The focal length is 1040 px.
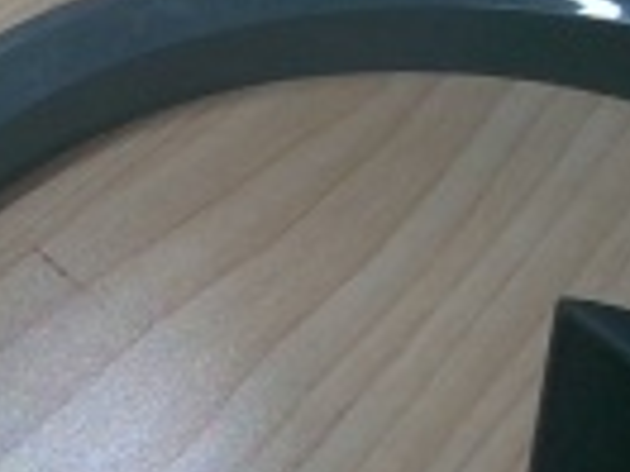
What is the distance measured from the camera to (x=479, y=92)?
0.699ft

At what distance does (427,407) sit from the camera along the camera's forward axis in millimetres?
169

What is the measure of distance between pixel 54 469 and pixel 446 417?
2.42 inches

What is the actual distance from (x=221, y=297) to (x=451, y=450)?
43 millimetres

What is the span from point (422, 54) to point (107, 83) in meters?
0.062

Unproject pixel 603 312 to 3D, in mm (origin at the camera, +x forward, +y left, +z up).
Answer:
(103, -25, -7)

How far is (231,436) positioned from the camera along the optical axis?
160mm

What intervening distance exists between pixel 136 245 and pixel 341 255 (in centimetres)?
3.5

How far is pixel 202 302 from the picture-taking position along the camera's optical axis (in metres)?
0.174

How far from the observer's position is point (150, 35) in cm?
18.9

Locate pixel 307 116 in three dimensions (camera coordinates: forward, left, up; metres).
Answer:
(0.202, 0.002, 0.022)

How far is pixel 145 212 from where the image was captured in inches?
7.20

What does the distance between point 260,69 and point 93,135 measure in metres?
0.035

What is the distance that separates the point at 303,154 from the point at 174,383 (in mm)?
54

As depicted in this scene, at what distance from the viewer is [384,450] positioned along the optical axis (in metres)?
0.163

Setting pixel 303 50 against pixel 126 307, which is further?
pixel 303 50

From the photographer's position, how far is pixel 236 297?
0.175 meters

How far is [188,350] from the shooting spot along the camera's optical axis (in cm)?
16.8

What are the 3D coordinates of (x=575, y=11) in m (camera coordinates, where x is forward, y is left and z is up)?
(0.208, -0.045, 0.040)
